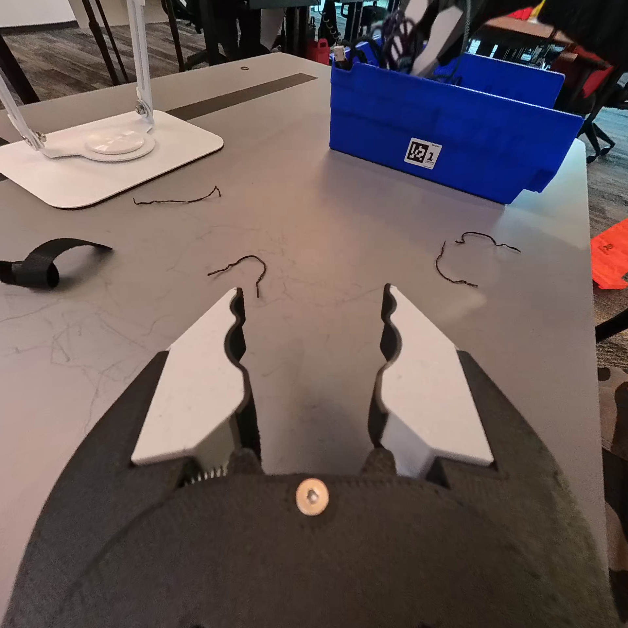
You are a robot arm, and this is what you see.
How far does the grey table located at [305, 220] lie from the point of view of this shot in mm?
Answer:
about 290 mm
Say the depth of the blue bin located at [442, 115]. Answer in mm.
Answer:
about 309 mm
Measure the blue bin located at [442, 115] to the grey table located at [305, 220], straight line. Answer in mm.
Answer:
about 207 mm
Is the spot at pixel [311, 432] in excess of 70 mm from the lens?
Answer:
yes
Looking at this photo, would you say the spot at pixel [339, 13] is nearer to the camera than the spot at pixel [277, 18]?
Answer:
no
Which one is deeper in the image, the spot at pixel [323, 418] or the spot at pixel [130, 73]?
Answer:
the spot at pixel [130, 73]
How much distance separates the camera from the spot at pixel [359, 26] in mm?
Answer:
about 3236 mm
